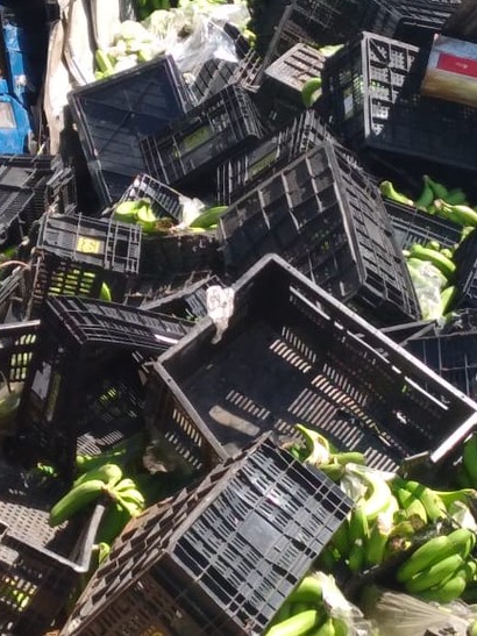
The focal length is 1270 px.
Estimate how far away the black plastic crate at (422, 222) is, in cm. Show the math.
Endpoints: (386, 212), (460, 235)
Real span: about 33.5 cm
Span in the image = sqrt((460 - 386)^2 + (235 - 212)^2) = 77 px
Depth = focal length * real span / span in the image = 1270 * 33.5 / 77 = 552.5 cm
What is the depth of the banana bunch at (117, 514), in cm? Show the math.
Endpoints: (52, 527), (116, 463)
Real span: about 27.2 cm
Span in the image = sqrt((116 - 52)^2 + (527 - 463)^2) = 91 px
Depth = focal length * real span / span in the image = 1270 * 27.2 / 91 = 379.6 cm
